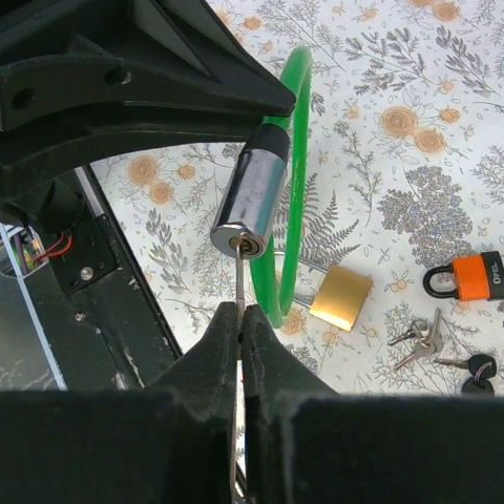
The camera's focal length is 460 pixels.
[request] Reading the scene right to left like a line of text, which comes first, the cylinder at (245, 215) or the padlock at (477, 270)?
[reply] The padlock.
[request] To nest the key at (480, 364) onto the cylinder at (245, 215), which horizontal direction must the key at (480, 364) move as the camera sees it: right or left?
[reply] Left.
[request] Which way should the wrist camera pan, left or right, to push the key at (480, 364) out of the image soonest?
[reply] Left.
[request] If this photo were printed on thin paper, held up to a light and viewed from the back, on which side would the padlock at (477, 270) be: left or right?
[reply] Left.
